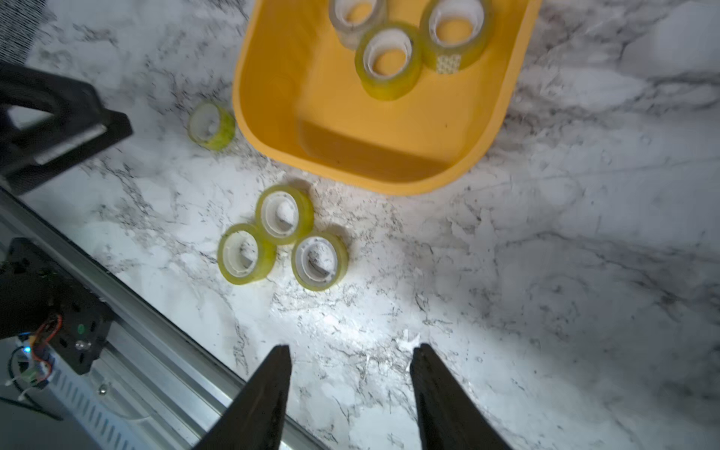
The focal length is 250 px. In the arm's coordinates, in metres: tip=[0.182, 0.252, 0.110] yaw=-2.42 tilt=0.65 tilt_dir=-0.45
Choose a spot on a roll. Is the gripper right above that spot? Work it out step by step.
Roll: pixel (446, 58)
Where the gripper would land: (391, 309)
Error right in the image ≈ 0.045 m
Error up in the image ≈ 0.169 m
Image right, in the arm's axes = (cos(yaw), sin(yaw)) = (cos(-2.42), sin(-2.42)) = (-0.751, -0.661)
Image up, in the arm's axes = (-sin(yaw), cos(yaw)) = (0.661, -0.751)
Move = error right × image right + error up × image up = 0.045 × (-0.751, -0.661) + 0.169 × (0.661, -0.751) = (0.078, -0.157) m
New position = tip + move = (0.182, 0.252) + (0.078, -0.157) = (0.260, 0.095) m
Length of the move = √(0.078² + (-0.157)²) = 0.175 m
Lined up (within 0.02 m)? 0.175 ≥ 0.02, so no
